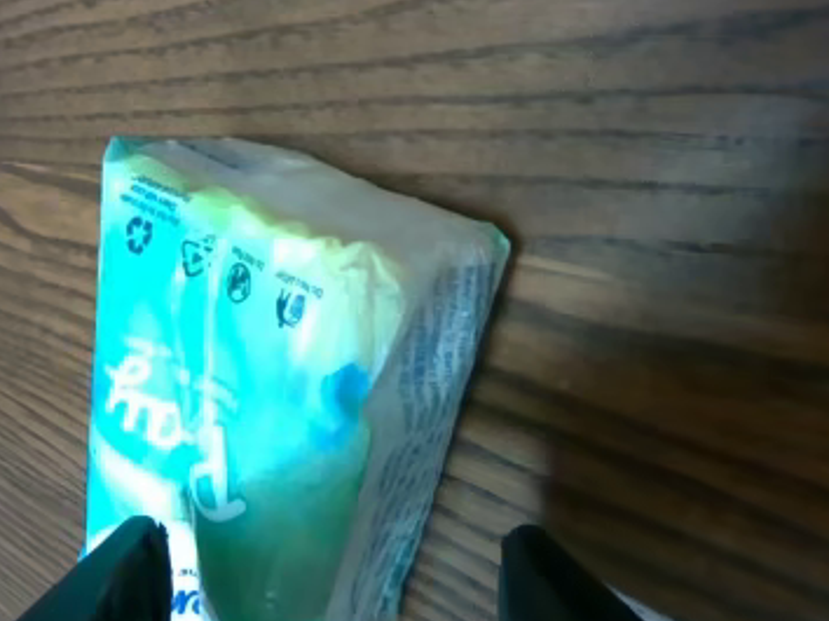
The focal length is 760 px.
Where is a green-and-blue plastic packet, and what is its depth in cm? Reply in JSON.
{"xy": [298, 287], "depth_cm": 8.4}
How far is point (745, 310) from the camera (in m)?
0.084
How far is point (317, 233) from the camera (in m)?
0.085
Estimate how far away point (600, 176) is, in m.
0.092
